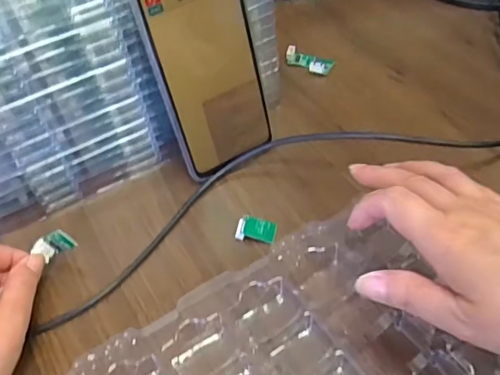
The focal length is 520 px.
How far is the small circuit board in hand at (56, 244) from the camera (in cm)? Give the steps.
Edges: (31, 254), (66, 233)
Physical size ≈ 2.8 cm
Size in the image = √((66 − 31)² + (254 − 233)²) = 41 px
Depth = focal length × physical size ÷ size in the image = 520 × 2.8 ÷ 41 = 35.5 cm
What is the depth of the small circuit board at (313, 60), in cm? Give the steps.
Edges: (285, 52), (331, 70)
Physical size ≈ 4.6 cm
Size in the image = √((331 − 285)² + (70 − 52)²) = 49 px
Depth = focal length × physical size ÷ size in the image = 520 × 4.6 ÷ 49 = 48.8 cm
